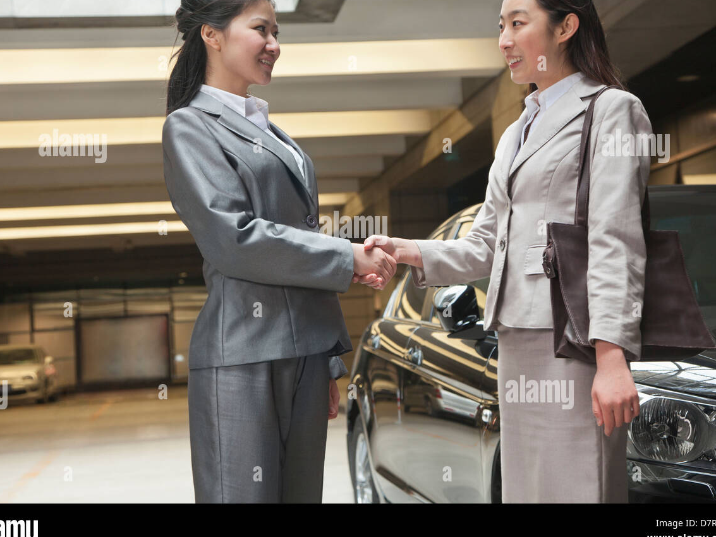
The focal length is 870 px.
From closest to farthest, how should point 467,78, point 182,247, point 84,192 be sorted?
point 467,78 < point 84,192 < point 182,247

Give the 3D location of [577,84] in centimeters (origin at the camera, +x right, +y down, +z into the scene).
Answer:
(52, -43, 206)

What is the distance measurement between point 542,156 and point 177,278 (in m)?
28.8

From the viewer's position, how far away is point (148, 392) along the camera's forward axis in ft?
79.3

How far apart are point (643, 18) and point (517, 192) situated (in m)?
6.03

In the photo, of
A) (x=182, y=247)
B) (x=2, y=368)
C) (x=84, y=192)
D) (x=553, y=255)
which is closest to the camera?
(x=553, y=255)

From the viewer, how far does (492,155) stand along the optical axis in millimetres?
12874

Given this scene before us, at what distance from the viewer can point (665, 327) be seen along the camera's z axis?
1849 millimetres

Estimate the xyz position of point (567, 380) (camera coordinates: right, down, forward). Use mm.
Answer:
(465, 249, 1942)

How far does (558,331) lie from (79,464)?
7.45 meters

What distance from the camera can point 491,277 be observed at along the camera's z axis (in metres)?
2.12

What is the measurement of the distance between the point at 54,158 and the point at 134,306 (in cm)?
1721

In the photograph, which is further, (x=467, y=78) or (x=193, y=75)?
(x=467, y=78)

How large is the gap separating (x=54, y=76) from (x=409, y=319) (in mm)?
6758

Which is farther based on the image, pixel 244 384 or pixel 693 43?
pixel 693 43

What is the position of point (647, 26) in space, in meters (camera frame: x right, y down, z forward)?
(2.54, -2.12, 7.62)

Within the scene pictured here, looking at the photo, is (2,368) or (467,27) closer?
(467,27)

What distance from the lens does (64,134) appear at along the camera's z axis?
1231cm

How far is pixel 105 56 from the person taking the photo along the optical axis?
9.54m

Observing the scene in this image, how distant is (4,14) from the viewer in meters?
7.07

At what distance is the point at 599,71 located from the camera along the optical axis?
207cm

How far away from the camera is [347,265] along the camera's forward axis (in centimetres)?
203

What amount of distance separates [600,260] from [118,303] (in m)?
29.3
